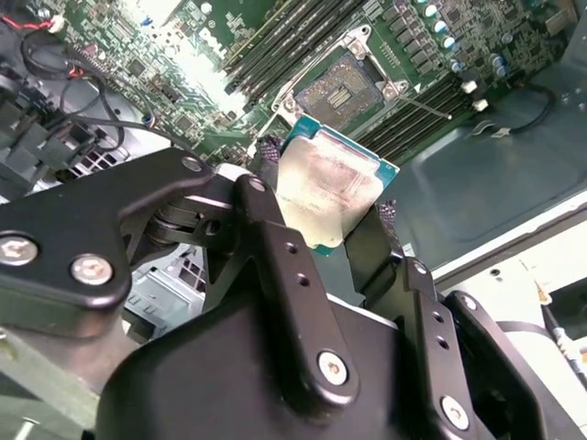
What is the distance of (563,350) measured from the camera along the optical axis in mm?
372

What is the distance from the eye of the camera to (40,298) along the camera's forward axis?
0.179 feet

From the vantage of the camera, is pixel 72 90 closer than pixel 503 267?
Yes

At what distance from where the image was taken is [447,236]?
253 mm

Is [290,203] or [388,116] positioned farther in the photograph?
[388,116]

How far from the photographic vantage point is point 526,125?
27.0 cm

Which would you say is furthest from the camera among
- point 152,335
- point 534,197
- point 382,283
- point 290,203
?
point 152,335

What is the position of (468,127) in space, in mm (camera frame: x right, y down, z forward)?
(156, -80, 320)

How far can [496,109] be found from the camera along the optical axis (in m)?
0.305

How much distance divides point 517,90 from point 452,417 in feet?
1.038

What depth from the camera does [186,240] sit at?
0.340 ft

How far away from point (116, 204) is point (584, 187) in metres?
0.239

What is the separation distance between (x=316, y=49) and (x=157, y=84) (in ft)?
0.456

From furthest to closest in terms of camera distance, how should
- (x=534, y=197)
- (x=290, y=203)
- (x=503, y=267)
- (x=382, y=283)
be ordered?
1. (x=503, y=267)
2. (x=534, y=197)
3. (x=290, y=203)
4. (x=382, y=283)

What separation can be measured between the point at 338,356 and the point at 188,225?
5.8 cm

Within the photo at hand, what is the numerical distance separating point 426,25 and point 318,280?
27.3cm

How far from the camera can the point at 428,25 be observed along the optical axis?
0.277 m

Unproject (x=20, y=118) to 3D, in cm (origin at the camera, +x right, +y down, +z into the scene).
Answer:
(-19.2, -7.1, 25.5)

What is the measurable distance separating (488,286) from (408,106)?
22.5 cm

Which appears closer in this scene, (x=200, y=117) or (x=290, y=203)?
(x=290, y=203)

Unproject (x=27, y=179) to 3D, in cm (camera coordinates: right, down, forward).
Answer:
(-20.2, -3.0, 27.4)

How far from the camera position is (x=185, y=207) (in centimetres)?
10.0

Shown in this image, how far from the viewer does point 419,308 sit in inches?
3.69
